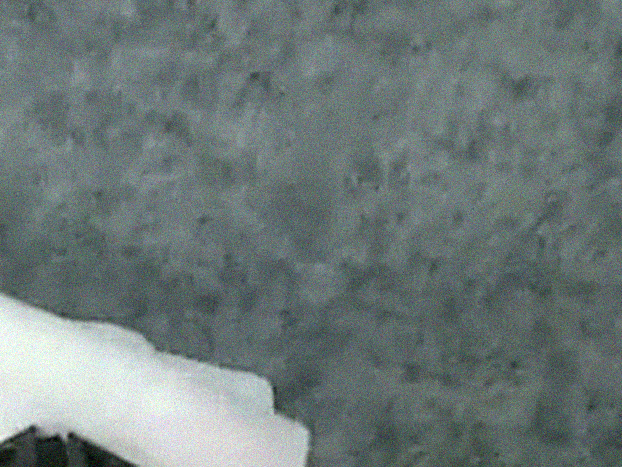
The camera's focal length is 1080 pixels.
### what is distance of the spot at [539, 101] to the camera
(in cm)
15.6 cm from the camera.

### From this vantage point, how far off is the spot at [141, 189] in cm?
I'd estimate 14.2 cm.

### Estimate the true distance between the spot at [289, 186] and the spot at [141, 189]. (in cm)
Looks like 2.0 cm.

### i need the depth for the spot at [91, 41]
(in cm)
It's 13.9 cm away.

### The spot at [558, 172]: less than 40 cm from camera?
yes

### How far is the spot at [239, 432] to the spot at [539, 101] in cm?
Looks like 6.1 cm.

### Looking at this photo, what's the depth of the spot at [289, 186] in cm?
14.7 cm.

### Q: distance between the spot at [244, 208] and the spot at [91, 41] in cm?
About 3.0 cm.

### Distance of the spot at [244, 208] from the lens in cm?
The depth is 14.6 cm.

